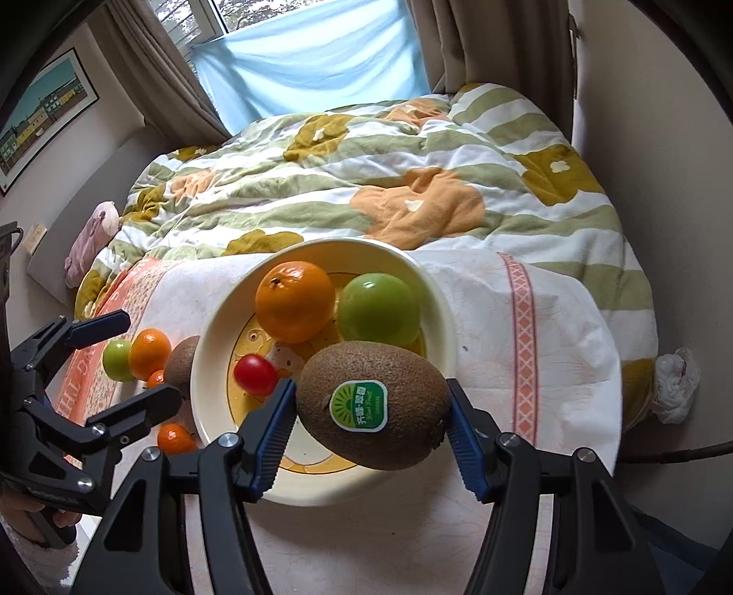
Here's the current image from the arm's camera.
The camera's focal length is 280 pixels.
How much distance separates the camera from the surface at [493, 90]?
Depth: 60 cm.
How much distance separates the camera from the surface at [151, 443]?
Depth: 20 cm.
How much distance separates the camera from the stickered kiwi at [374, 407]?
Depth: 9 cm.
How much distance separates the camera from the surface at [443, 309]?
Depth: 17 cm.
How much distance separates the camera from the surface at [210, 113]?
Depth: 105 cm.
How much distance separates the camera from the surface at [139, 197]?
Depth: 90 cm.
